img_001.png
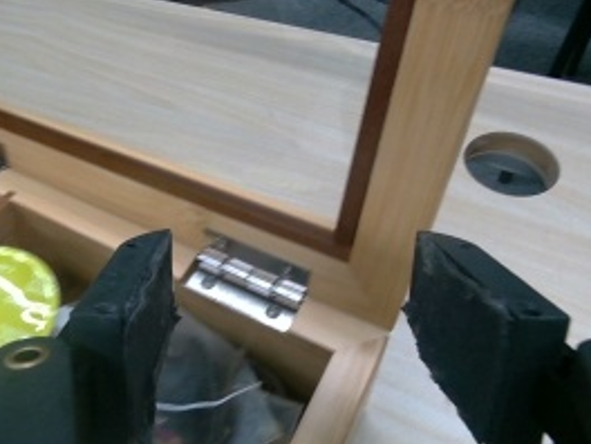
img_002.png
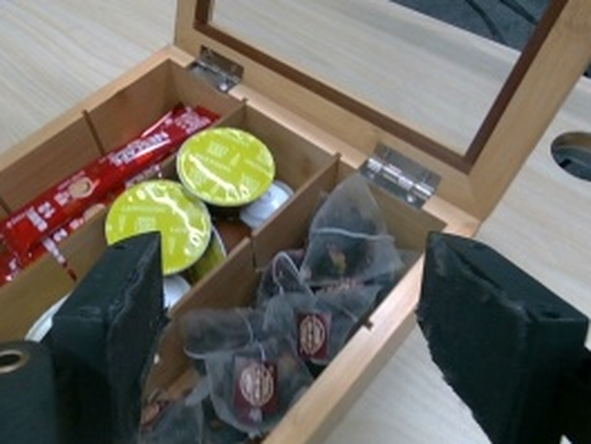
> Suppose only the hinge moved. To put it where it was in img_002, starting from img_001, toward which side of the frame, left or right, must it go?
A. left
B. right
B. right
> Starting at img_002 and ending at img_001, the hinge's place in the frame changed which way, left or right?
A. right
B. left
B. left
